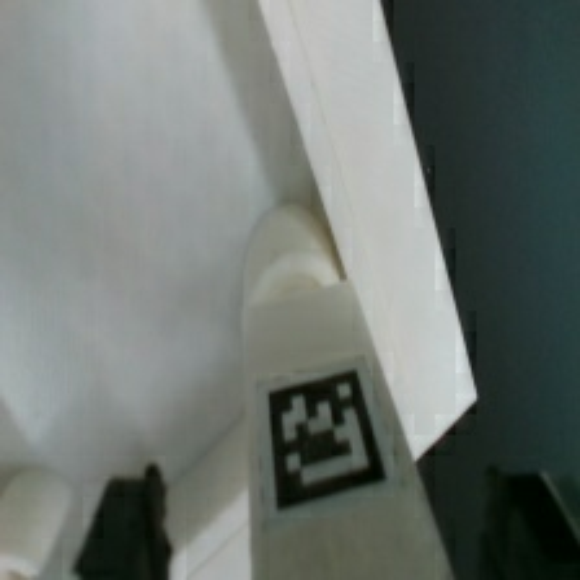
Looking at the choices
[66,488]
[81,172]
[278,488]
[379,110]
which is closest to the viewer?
[278,488]

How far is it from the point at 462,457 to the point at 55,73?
180mm

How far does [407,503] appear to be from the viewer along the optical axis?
7.4 cm

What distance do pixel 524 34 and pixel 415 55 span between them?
0.039 m

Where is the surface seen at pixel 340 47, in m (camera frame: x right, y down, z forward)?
(0.013, -0.037, 0.112)

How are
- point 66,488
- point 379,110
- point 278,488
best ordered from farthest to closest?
point 66,488 → point 379,110 → point 278,488

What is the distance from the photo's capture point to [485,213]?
158 millimetres

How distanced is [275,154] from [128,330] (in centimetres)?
6.6

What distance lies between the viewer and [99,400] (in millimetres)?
157

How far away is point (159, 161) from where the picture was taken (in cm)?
14.0

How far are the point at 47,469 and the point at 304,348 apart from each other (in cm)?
11.9

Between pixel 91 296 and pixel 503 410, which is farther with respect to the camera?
pixel 503 410

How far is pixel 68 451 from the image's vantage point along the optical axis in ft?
0.528

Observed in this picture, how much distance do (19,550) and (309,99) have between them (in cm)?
12.9

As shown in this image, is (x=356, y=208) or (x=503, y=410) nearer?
(x=356, y=208)

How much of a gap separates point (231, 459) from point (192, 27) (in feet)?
0.287

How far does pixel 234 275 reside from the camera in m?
0.152

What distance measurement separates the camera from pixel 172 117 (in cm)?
13.7

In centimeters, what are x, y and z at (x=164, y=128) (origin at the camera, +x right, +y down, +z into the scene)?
(-4.4, -3.0, 13.8)

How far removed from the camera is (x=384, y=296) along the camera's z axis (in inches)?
5.13

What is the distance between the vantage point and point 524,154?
6.07 inches

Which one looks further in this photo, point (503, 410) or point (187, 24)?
point (503, 410)

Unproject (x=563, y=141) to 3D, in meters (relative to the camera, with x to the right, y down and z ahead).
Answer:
(0.101, -0.031, 0.155)
